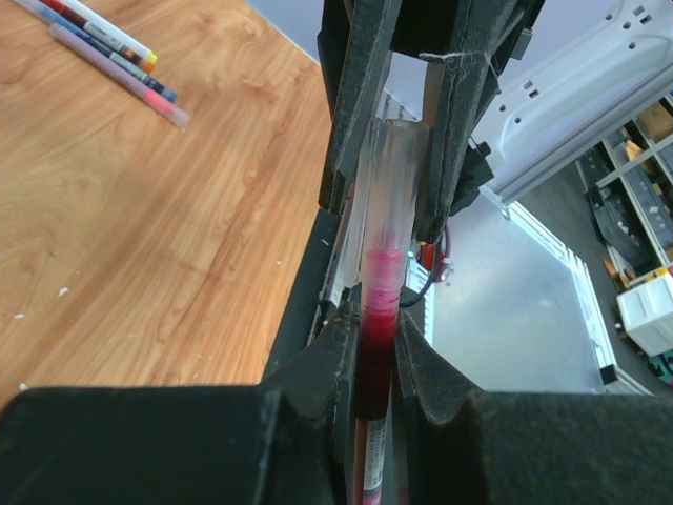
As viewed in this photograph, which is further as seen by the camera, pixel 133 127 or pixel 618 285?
pixel 618 285

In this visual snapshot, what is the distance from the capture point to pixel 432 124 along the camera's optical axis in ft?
0.290

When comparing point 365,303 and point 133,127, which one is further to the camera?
point 133,127

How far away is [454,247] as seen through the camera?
0.614m

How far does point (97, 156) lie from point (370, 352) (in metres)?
0.317

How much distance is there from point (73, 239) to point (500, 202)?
0.681m

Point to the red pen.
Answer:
(380,305)

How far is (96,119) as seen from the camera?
1.203ft

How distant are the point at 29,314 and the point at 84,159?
126 millimetres

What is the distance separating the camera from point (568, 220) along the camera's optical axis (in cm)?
386.8

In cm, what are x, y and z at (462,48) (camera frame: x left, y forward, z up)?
(-2.5, 8.9, 4.1)

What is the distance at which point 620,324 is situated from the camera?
330.8cm

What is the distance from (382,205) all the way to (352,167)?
0.010 m

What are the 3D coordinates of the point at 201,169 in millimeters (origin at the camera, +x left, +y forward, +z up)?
(116, 407, 72)

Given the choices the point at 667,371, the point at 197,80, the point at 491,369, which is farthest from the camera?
the point at 667,371

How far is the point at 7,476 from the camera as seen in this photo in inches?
1.28

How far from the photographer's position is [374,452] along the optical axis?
0.386ft

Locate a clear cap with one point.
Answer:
(392, 179)

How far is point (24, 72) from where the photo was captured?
1.155 feet
